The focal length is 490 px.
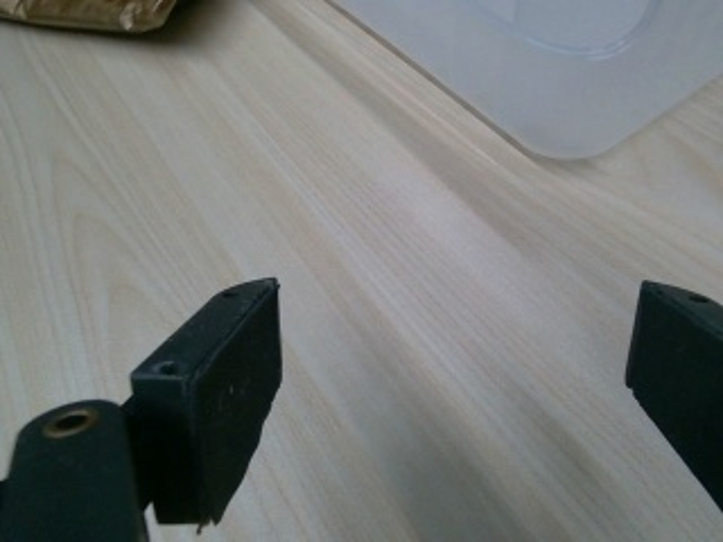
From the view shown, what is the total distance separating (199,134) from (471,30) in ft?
0.402

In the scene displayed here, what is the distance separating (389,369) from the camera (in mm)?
145

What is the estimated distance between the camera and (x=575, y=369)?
0.440 feet

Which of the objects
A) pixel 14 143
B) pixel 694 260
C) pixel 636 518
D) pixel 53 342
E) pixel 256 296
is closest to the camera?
pixel 256 296

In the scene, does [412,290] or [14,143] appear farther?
[14,143]

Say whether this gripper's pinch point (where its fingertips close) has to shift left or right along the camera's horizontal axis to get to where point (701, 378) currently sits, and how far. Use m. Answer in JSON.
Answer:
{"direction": "right", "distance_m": 0.034}

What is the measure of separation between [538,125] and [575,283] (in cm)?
5.3

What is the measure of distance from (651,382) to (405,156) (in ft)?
0.415

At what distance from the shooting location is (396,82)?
0.694ft

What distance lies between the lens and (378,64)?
0.221 meters

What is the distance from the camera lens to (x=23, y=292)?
18.8 centimetres

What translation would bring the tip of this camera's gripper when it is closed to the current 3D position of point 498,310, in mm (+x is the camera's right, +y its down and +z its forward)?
(23, 6, 37)

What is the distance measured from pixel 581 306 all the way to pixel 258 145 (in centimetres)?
13.9

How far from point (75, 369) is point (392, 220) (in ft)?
0.374

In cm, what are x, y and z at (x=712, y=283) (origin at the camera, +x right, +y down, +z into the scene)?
(10.7, 0.4, 13.9)

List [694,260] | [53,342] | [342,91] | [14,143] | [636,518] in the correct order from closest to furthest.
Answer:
[636,518]
[694,260]
[53,342]
[342,91]
[14,143]

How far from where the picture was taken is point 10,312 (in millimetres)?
184

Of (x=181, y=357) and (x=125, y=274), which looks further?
(x=125, y=274)

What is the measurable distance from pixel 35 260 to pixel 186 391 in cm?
16.7

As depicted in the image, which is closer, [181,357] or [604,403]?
[181,357]

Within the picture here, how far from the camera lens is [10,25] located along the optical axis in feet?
0.978

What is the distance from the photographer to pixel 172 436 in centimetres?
6.5

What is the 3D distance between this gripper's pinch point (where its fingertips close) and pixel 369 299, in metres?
0.050

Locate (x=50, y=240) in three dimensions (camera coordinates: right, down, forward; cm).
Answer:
(-11.9, -1.2, 19.9)

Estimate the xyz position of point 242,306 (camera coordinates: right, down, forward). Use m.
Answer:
(-0.019, 0.006, 0.082)

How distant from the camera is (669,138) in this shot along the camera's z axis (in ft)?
0.558

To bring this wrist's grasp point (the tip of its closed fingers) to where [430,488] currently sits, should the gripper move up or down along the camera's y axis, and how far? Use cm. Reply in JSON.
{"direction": "down", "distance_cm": 5.0}
